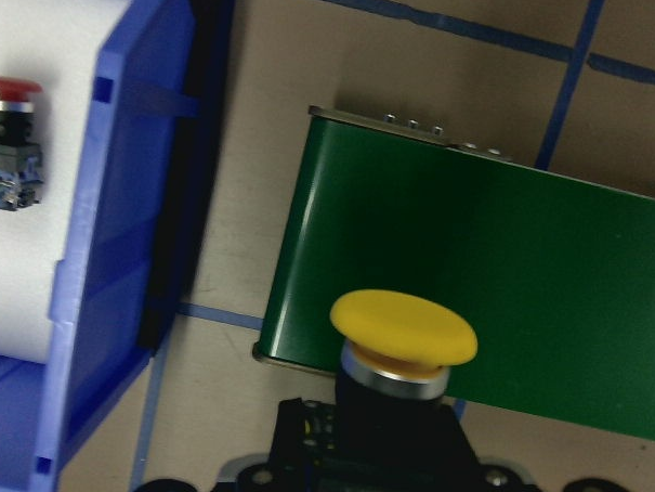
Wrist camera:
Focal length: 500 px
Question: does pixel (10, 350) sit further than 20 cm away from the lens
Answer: Yes.

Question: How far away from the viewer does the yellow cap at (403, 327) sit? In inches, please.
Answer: 5.9 in.

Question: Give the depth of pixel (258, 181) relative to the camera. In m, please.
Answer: 0.363 m.

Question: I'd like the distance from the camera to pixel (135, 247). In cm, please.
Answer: 33.2 cm.

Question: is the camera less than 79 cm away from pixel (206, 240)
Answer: Yes.

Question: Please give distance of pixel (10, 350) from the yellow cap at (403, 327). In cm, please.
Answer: 32.9 cm.

